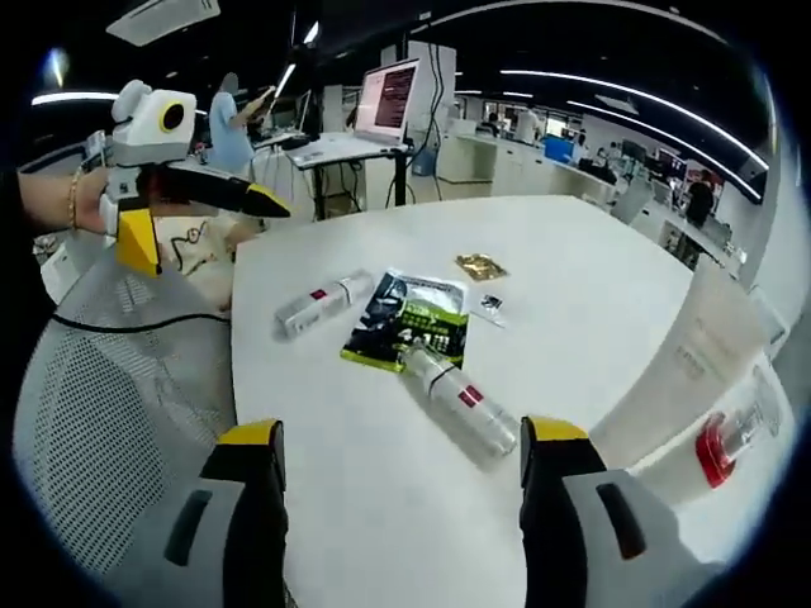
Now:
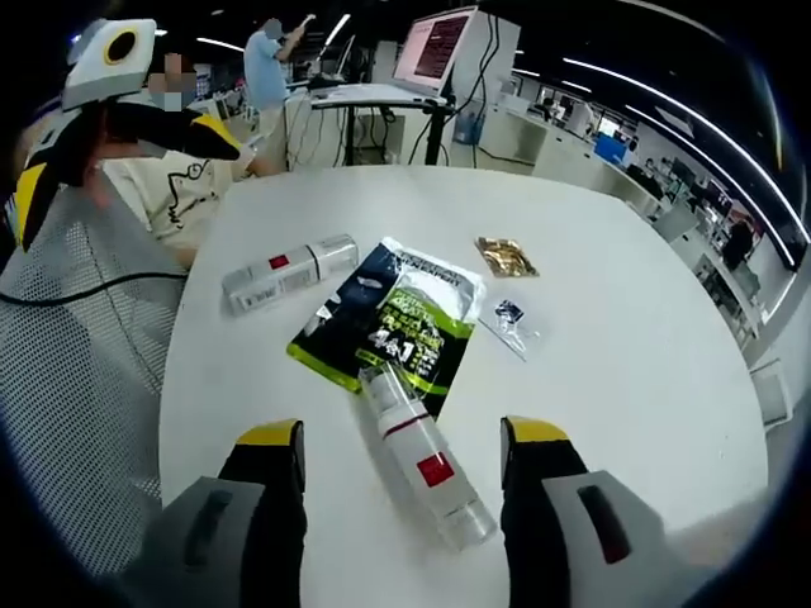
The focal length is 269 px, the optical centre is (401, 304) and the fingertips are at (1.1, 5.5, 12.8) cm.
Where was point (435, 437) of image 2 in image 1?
[464, 378]
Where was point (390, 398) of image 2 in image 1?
[428, 362]
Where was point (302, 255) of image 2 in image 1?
[334, 287]
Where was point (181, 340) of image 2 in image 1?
[246, 363]
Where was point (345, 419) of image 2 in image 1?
[396, 390]
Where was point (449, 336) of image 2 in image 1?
[453, 325]
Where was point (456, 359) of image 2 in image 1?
[462, 338]
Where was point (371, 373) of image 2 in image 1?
[410, 352]
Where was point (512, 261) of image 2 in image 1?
[486, 268]
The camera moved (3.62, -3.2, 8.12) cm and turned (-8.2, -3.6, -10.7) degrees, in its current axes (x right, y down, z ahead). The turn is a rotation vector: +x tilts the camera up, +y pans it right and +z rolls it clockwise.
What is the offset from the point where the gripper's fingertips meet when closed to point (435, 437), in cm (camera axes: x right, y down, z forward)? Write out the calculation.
Same point in image 1: (464, 378)
Lens distortion: too large to triangulate
Depth by eye ≈ 13.0 cm
Right of the camera ≈ 1.8 cm
Down from the camera ≈ 7.1 cm
Offset = (right, down, depth) − fingertips = (1.8, 7.1, 13.0) − (1.1, 5.5, 12.8) = (0.7, 1.6, 0.2) cm
Between the fingers? maybe
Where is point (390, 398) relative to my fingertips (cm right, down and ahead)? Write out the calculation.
Same point in image 1: (428, 362)
Lens distortion: small
With the camera's turn undone = (428, 362) rotated by (8.2, 3.6, 10.7) degrees = (437, 329)
Shift in y = 329 − 398 = -69 px
Pixels from centre = 329 − 304 = 25 px
Depth = (focal length × move down − pixels from centre × move ahead) / shift = (269 × (-3.2) − 25 × 8.12) / (-69) = (-860.8 − 203) / (-69) = -1063.8 / (-69) = 15.4 cm
Right of the camera ≈ -0.7 cm
Down from the camera ≈ 5.6 cm
Offset = (right, down, depth) − fingertips = (-0.7, 5.6, 15.4) − (1.1, 5.5, 12.8) = (-1.8, 0.1, 2.6) cm
Between the fingers? no
